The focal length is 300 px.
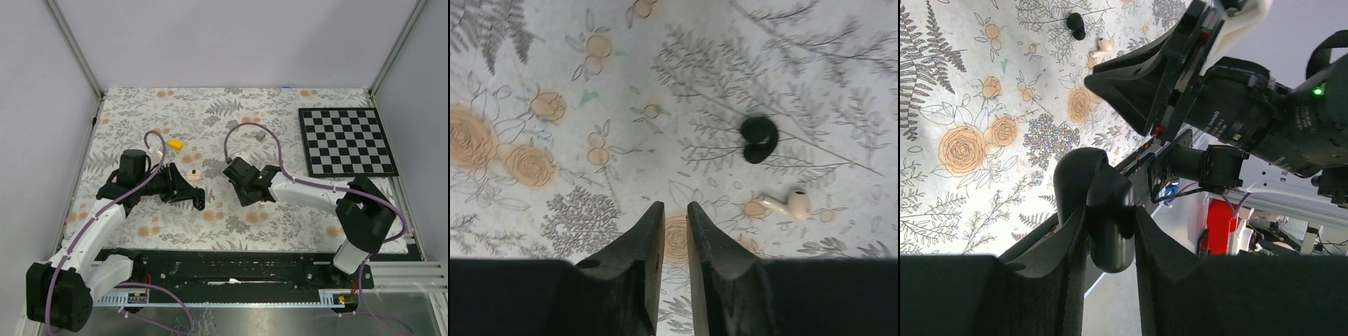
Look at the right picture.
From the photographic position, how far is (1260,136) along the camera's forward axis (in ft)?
0.733

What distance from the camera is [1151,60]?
235 mm

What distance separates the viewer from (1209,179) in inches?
21.38

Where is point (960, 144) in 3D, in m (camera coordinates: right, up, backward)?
(-0.130, 0.019, -0.235)

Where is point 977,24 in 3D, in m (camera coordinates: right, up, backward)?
(-0.113, 0.110, -0.229)

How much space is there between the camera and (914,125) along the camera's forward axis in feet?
0.668

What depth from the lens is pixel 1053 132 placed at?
322 millimetres

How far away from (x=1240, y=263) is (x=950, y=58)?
0.247 m

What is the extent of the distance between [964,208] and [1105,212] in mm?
171

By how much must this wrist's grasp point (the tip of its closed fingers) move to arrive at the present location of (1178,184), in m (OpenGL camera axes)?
(0.126, -0.017, -0.526)

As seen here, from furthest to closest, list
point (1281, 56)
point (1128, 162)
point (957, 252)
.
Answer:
point (1281, 56) → point (1128, 162) → point (957, 252)

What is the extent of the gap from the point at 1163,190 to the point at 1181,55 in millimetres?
429

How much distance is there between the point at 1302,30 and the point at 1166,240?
74.8 cm

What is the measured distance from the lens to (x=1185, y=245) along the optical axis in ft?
2.801

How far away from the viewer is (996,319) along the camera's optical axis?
0.129 feet

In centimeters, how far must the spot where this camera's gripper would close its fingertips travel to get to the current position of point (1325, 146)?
12.5

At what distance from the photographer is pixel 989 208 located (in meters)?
0.270

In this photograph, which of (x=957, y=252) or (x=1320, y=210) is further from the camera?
(x=1320, y=210)

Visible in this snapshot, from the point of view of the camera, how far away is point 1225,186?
1.732ft

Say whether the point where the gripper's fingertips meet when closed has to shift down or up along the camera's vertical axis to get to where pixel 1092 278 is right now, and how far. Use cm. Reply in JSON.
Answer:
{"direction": "down", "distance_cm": 14.3}

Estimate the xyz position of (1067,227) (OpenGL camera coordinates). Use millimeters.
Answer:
(-21, -22, -109)

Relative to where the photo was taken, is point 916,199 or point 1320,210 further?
point 1320,210

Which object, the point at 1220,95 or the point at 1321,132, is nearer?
the point at 1321,132

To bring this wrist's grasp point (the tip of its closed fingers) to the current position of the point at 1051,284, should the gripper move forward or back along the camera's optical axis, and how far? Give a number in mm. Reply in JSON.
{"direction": "back", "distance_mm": 92}

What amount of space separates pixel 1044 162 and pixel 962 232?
105 mm

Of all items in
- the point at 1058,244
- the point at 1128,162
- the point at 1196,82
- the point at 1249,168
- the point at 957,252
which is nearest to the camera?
the point at 1058,244
